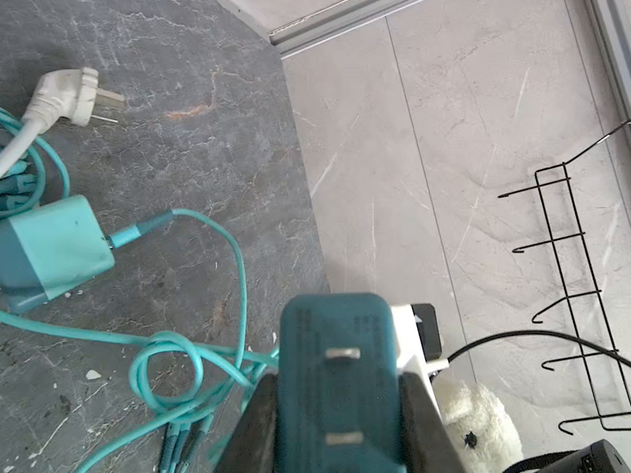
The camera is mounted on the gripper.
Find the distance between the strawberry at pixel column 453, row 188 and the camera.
No strawberry visible

Range to the teal plug at pixel column 337, row 450?
Approx. 82 mm

Give an estimate of the distance between the point at column 231, row 85 and the point at column 505, row 144.
Approx. 402 mm

Please report the distance between the lens and the point at column 270, row 181.
Approx. 488 mm

